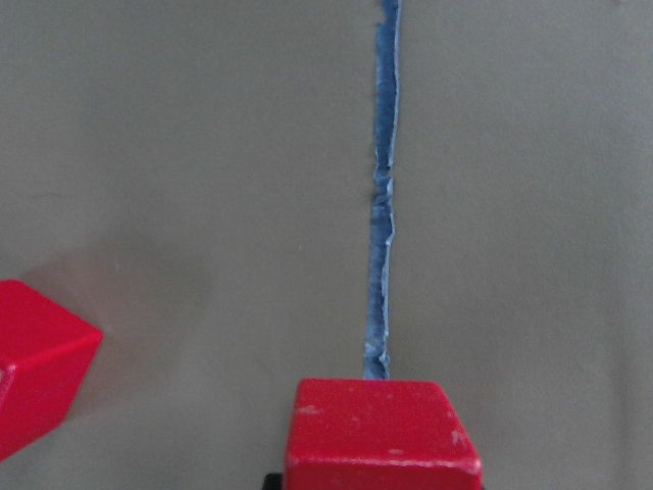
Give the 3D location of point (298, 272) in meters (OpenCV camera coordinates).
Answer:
(-0.012, 0.011, 0.187)

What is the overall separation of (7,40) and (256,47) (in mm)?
111

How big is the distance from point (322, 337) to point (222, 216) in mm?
63

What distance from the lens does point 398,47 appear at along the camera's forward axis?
0.178 m

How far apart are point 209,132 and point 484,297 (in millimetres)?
126

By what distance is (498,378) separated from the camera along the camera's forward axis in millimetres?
178

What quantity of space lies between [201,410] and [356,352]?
70 mm

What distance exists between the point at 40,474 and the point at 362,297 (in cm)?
16.4

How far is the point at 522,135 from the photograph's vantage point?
17.3 centimetres

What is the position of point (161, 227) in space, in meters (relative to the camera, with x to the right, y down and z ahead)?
(-0.069, -0.007, 0.195)

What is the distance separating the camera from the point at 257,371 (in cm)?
19.1

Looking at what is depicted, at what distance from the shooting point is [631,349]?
17.1 centimetres

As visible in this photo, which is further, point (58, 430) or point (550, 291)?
point (58, 430)

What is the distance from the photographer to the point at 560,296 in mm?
174

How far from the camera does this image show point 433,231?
7.06 inches

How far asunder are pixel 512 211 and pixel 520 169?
0.016m

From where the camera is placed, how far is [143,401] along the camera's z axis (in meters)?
0.199

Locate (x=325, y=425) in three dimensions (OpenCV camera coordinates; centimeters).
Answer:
(0.0, 4.0, 10.3)

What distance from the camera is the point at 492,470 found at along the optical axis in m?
0.180
